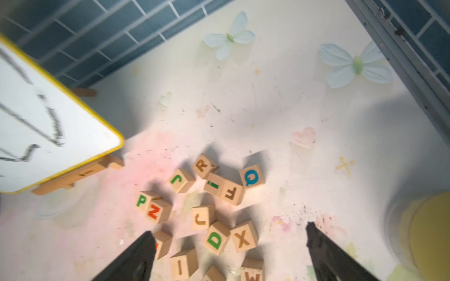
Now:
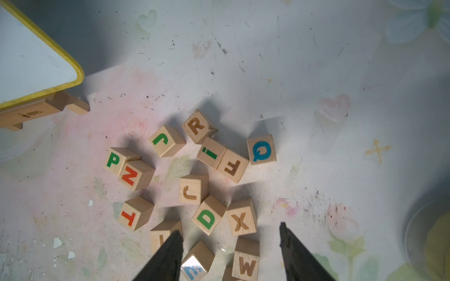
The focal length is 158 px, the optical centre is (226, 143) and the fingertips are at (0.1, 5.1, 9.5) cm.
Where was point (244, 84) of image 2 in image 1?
[235, 130]
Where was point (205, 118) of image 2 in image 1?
[208, 158]
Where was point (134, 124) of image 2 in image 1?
[156, 171]
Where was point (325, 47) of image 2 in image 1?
[288, 97]
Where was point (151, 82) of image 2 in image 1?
[169, 139]
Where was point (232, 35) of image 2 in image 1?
[223, 99]
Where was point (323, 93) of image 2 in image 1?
[293, 128]
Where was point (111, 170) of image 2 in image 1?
[140, 208]
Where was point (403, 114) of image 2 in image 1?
[357, 135]
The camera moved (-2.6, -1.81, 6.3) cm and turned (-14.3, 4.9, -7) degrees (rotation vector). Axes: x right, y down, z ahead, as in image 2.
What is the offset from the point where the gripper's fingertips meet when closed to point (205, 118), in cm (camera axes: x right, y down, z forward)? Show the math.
In image 1: (208, 158)
Lens distortion: small, but non-square pixels can throw off triangulation
Estimated depth ≈ 19.7 cm
Right of the camera = (x − centre x) × depth / focal length = (205 − 226) × 19.7 / 158 = -2.6 cm
Down from the camera = (y − centre y) × depth / focal length = (118 − 143) × 19.7 / 158 = -3.1 cm
From the fingertips = (right, down, depth) − fingertips = (-2.6, -3.1, 19.7) − (0.1, 5.1, 9.5) = (-2.7, -8.2, 10.2) cm
Would the fingertips close on that exact spot? no
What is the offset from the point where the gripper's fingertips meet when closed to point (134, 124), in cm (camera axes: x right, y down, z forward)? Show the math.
In image 1: (156, 171)
Lens distortion: small
With the camera's turn undone = (156, 171) rotated by (14.3, -4.9, 7) degrees = (139, 122)
Disparity in x = 139 − 134 = 5 px, too small to triangulate
Estimated depth ≈ 24.8 cm
Right of the camera = (x − centre x) × depth / focal length = (134 − 226) × 24.8 / 158 = -14.4 cm
Down from the camera = (y − centre y) × depth / focal length = (124 − 143) × 24.8 / 158 = -3.0 cm
From the fingertips = (right, down, depth) − fingertips = (-14.4, -3.0, 24.8) − (0.1, 5.1, 9.5) = (-14.5, -8.1, 15.3) cm
Would the fingertips close on that exact spot? no
